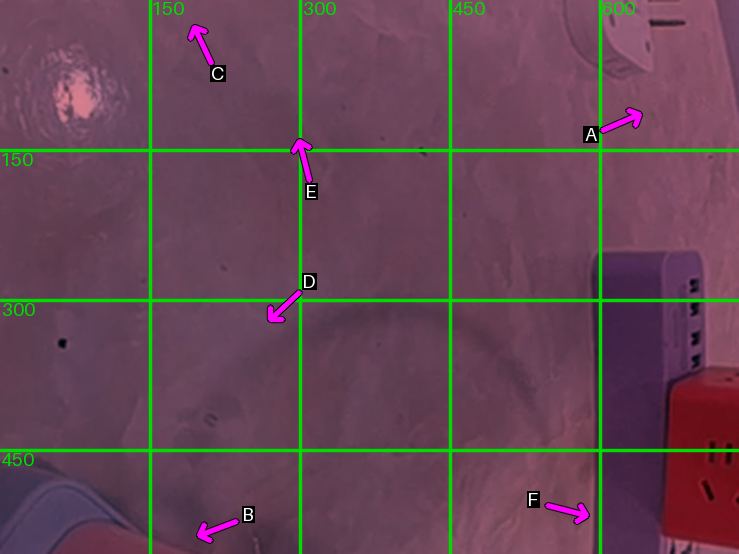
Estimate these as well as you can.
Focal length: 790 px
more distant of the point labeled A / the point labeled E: the point labeled A
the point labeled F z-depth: 30 centimeters
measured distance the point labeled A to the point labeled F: 18 centimeters
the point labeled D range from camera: 18 centimeters
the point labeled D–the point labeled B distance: 5 centimeters
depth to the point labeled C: 17 centimeters
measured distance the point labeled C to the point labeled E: 4 centimeters
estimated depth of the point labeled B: 16 centimeters
